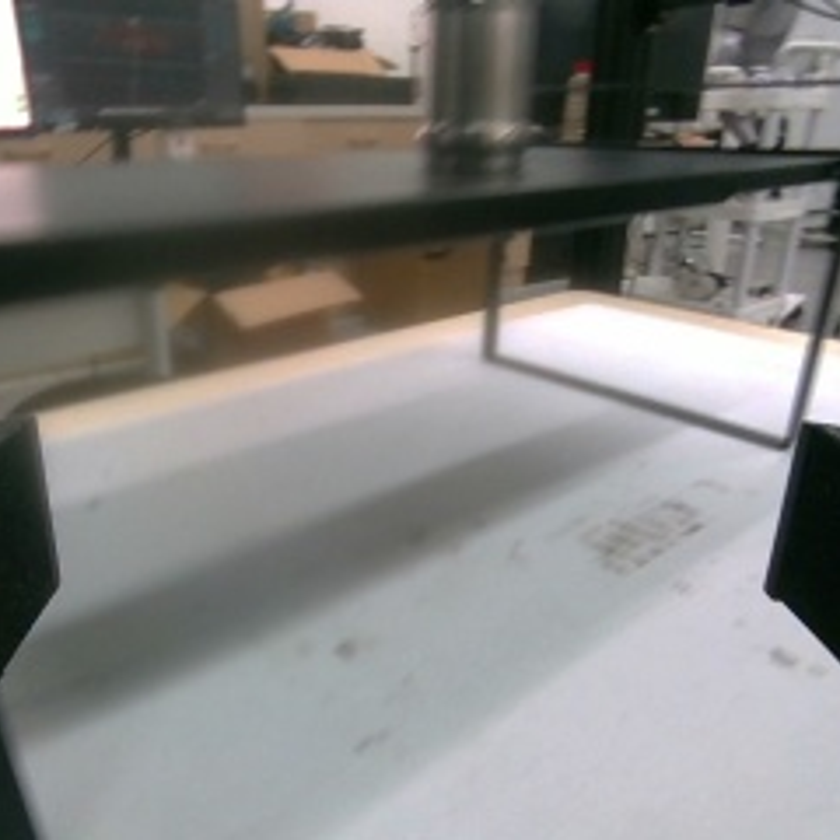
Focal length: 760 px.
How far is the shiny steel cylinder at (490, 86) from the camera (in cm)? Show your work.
Physical size ≈ 3.6 cm
Edge pixels: (433, 85), (531, 88)
Size in the image = sqrt((531 - 433)^2 + (88 - 85)^2) = 98 px
Distance = focal length * physical size / size in the image = 760 * 3.6 / 98 = 27.9 cm
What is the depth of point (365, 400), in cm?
46.9
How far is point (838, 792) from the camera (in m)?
0.20
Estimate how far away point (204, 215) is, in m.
0.16
